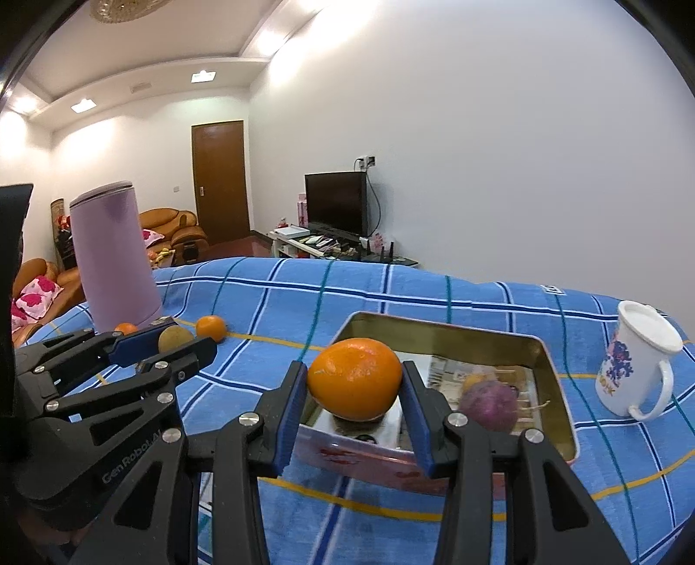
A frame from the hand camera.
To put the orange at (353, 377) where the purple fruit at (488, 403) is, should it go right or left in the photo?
Right
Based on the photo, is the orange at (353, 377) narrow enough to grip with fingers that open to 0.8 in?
No
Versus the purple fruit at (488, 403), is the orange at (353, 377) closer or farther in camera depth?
Closer
